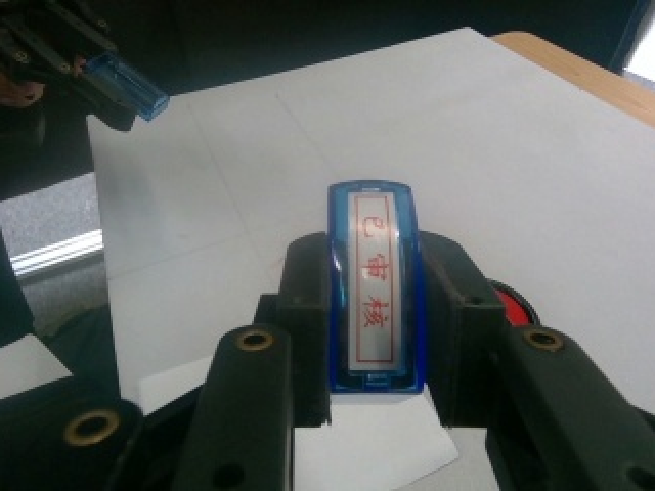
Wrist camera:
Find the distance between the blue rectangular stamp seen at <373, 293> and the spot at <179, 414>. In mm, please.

About 44 mm apart.

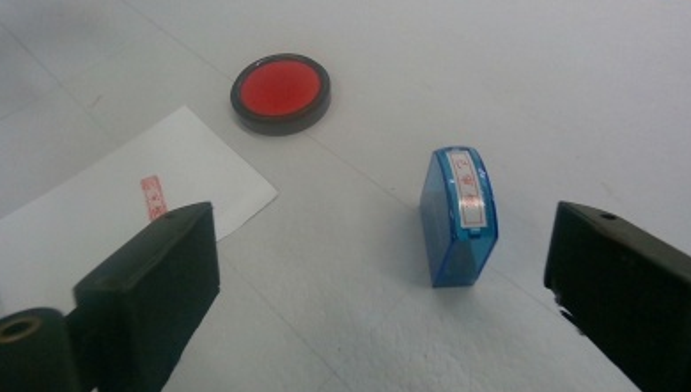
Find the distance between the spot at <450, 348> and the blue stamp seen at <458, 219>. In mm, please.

About 68 mm apart.

